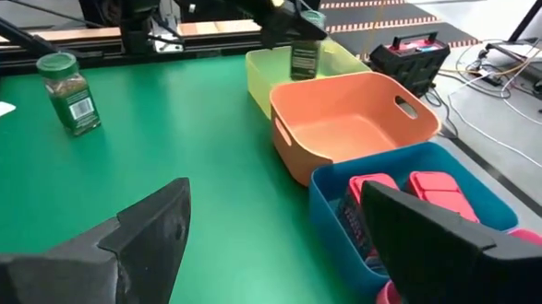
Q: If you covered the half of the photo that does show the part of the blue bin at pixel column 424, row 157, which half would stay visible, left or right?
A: Left
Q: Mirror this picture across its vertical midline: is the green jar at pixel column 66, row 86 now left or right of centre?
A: Right
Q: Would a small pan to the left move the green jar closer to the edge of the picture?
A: No
